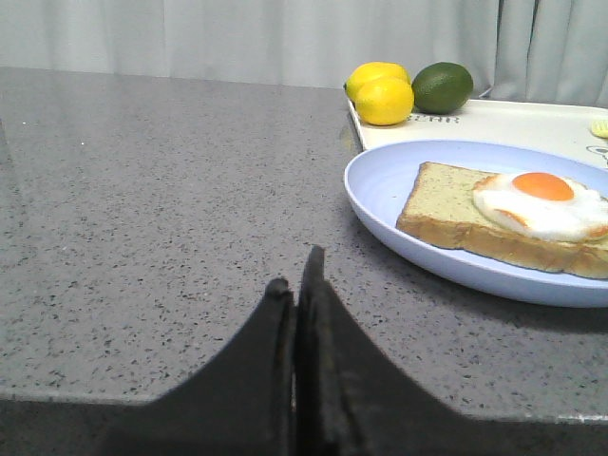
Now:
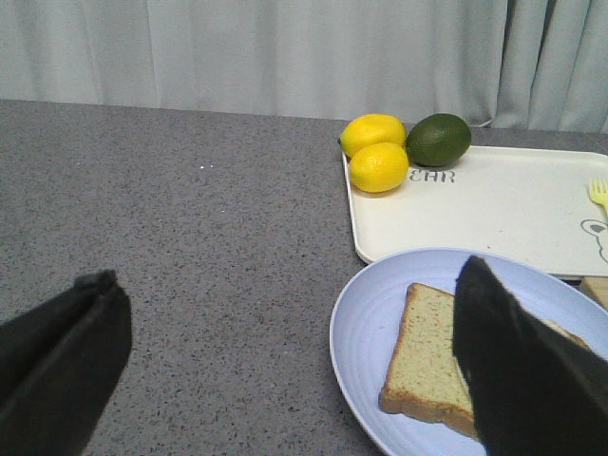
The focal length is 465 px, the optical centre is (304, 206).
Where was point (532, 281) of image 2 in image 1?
[543, 163]
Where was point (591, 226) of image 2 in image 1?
[596, 149]
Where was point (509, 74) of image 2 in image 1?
[505, 41]
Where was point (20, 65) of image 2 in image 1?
[37, 35]
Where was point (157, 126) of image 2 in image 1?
[166, 88]
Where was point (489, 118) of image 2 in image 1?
[489, 86]
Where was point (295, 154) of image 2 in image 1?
[302, 106]
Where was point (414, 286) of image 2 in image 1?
[426, 163]
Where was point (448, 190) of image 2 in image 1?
[453, 126]
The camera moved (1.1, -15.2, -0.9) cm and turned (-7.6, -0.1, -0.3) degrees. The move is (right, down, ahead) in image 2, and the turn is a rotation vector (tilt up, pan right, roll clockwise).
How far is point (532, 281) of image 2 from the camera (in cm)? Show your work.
Same point in image 1: (543, 163)
Lens distortion: small
With the camera's turn undone = (543, 163) rotated by (7.6, 0.1, 0.3) degrees = (550, 101)
Shift in y = 101 - 281 = -180 px
Pixels from centre = 101 - 206 = -105 px
Depth = (focal length · move down - pixels from centre · move ahead) / shift = (465 · (-15.2) - (-105) · (-0.9)) / (-180) = (-7068 - 94.5) / (-180) = -7162.5 / (-180) = 39.8 cm
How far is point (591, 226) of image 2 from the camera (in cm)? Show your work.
Same point in image 1: (596, 149)
Lens distortion: small
With the camera's turn undone = (596, 149) rotated by (7.6, 0.1, 0.3) degrees = (605, 86)
Shift in y = 86 - 226 = -140 px
Pixels from centre = 86 - 206 = -120 px
Depth = (focal length · move down - pixels from centre · move ahead) / shift = (465 · (-15.2) - (-120) · (-0.9)) / (-140) = (-7068 - 108) / (-140) = -7176 / (-140) = 51.3 cm
